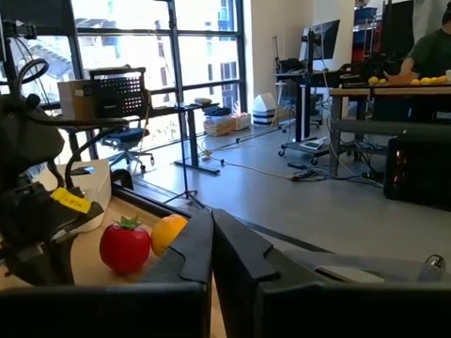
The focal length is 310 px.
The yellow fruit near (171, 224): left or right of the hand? left
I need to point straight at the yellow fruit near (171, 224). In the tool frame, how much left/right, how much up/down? left: 31 mm; down: 162 mm
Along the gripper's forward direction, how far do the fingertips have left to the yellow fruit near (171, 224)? 271 mm
